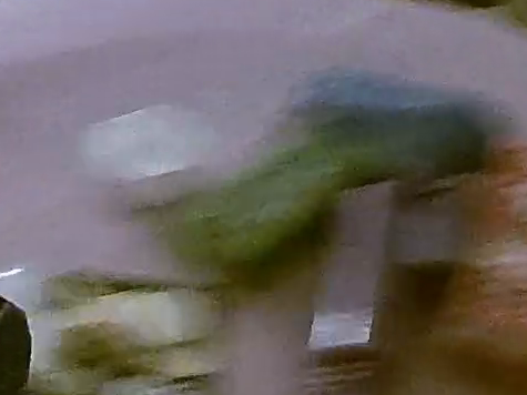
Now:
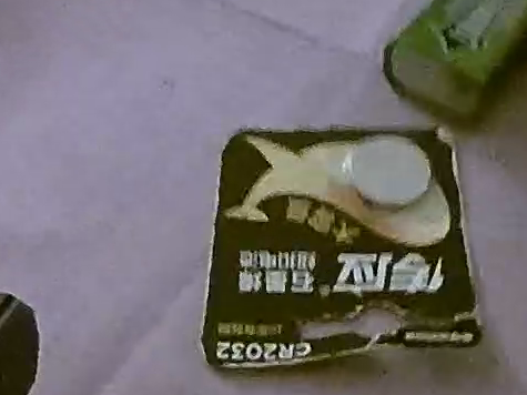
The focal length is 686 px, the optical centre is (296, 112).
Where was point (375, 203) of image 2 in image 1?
[141, 343]
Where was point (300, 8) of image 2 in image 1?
[132, 176]
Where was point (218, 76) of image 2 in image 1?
[57, 226]
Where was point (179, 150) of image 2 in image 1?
[16, 281]
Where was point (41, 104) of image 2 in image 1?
out of view
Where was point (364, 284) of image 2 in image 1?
out of view
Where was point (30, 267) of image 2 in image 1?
out of view
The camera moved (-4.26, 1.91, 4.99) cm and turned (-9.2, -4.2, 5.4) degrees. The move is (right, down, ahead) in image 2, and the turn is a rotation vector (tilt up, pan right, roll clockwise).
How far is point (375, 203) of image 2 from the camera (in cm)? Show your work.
Match in image 1: (141, 343)
Lens distortion: too large to triangulate
Depth ≈ 16.0 cm
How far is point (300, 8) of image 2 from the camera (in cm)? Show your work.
Match in image 1: (132, 176)
Lens distortion: small
With the camera's turn undone = (132, 176) rotated by (9.2, 4.2, -5.4) degrees = (186, 78)
Shift in x = 186 − 300 = -114 px
Pixels from centre = 186 − 296 = -110 px
Depth = (focal length × move right − pixels from centre × move ahead) ÷ shift = (686 × (-4.26) − (-110) × 4.99) ÷ (-114) = (-2922.36 − (-548.9)) ÷ (-114) = -2373.46 ÷ (-114) = 20.8 cm
